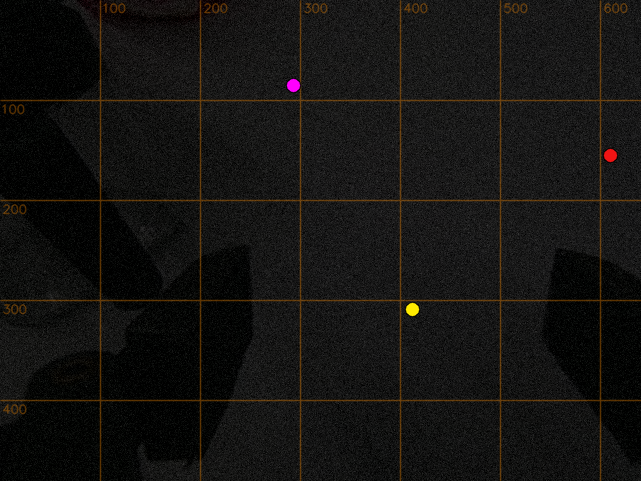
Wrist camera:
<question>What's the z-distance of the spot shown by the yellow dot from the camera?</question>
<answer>Approximately 13.4 centimetres.</answer>
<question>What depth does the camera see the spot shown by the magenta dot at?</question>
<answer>Approximately 24.5 centimetres.</answer>
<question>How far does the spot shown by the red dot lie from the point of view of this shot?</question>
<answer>Approximately 16.1 centimetres.</answer>
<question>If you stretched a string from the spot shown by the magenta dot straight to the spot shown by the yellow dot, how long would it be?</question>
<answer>Approximately 16.1 centimetres.</answer>
